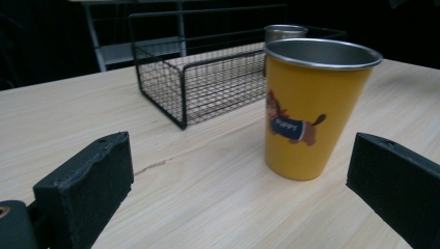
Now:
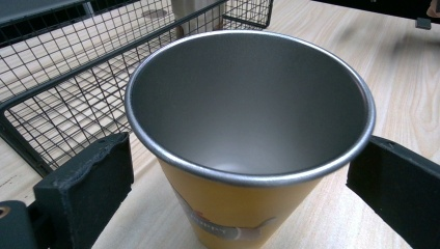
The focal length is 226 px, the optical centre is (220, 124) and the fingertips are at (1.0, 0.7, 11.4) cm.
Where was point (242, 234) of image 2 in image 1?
[305, 132]
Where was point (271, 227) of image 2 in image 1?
[324, 139]
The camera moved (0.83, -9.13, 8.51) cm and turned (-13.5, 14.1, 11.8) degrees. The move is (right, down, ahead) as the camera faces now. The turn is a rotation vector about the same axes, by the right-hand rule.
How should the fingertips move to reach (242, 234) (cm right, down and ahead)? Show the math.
Same point in image 1: (305, 132)
Lens distortion: small
With the camera's turn undone = (305, 132) rotated by (13.5, -14.1, -11.8) degrees = (242, 68)
Disparity in y = 68 - 234 = -166 px
Pixels from centre = 68 - 124 = -56 px
Depth = (focal length * move down - pixels from centre * move ahead) / disparity = (226 * (-9.13) - (-56) * 8.51) / (-166) = (-2063.38 - (-476.56)) / (-166) = -1586.82 / (-166) = 9.6 cm
Right of the camera = (x - centre x) * depth / focal length = (242 - 220) * 9.6 / 226 = 0.9 cm
Down from the camera = (y - centre y) * depth / focal length = (234 - 124) * 9.6 / 226 = 4.7 cm
Offset = (right, down, depth) - fingertips = (0.9, 4.7, 9.6) - (1.0, 0.7, 11.4) = (-0.1, 4.0, -1.8) cm
Between the fingers? no
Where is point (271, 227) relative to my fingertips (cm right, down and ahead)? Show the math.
Same point in image 1: (324, 139)
Lens distortion: small
With the camera's turn undone = (324, 139) rotated by (13.5, -14.1, -11.8) degrees = (259, 71)
Disparity in y = 71 - 227 = -156 px
Pixels from centre = 71 - 124 = -53 px
Depth = (focal length * move down - pixels from centre * move ahead) / disparity = (226 * (-9.13) - (-53) * 8.51) / (-156) = (-2063.38 - (-451.03)) / (-156) = -1612.35 / (-156) = 10.3 cm
Right of the camera = (x - centre x) * depth / focal length = (271 - 220) * 10.3 / 226 = 2.3 cm
Down from the camera = (y - centre y) * depth / focal length = (227 - 124) * 10.3 / 226 = 4.7 cm
Offset = (right, down, depth) - fingertips = (2.3, 4.7, 10.3) - (1.0, 0.7, 11.4) = (1.3, 4.0, -1.1) cm
Between the fingers? no
